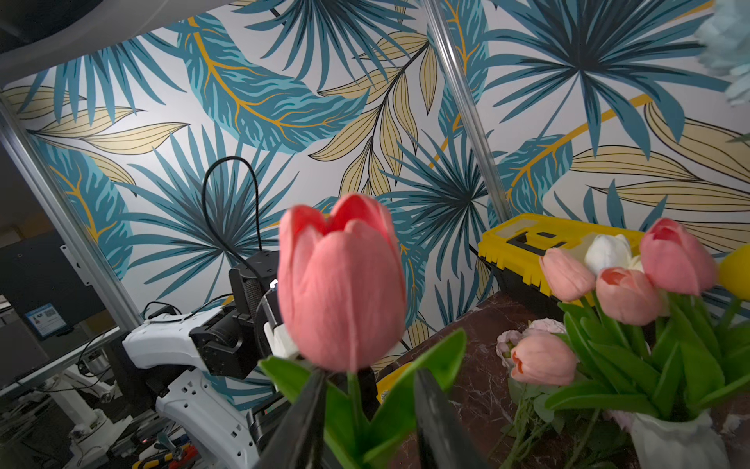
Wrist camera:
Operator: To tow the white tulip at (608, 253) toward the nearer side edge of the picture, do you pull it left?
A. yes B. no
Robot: B
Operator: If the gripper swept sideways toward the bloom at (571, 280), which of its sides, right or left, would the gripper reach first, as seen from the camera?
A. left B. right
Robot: A
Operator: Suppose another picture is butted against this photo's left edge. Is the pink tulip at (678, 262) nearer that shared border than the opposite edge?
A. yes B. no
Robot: B
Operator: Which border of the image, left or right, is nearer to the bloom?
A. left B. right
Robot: B
